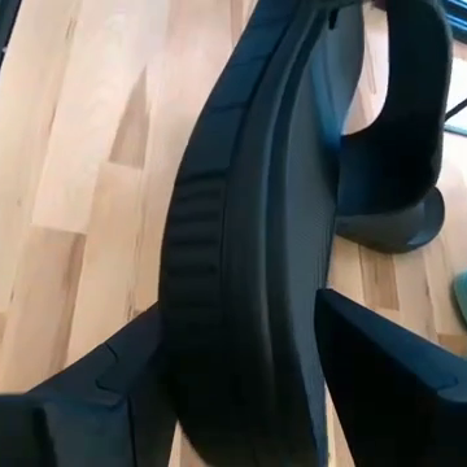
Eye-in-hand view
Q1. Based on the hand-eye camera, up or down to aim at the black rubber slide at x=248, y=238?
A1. Up

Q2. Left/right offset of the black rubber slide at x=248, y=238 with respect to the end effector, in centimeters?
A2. Left: 0.5 cm

